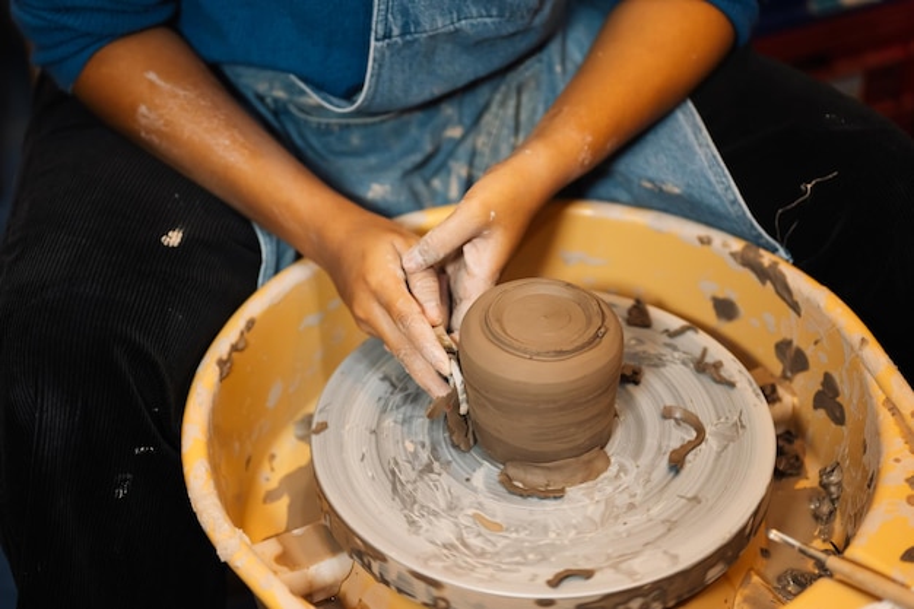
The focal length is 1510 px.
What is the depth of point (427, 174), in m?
1.312
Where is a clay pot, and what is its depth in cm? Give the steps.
Pixel: (540, 370)
Edges: (536, 278), (545, 462)
Size in pixels = sqrt((545 - 536)^2 + (462 - 278)^2) = 184 px
Real size: about 12.5 cm
Distance from the camera = focal length * real size / size in pixels = 1510 * 12.5 / 184 = 102.6 cm
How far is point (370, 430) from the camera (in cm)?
112.1
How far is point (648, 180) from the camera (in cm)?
128.9
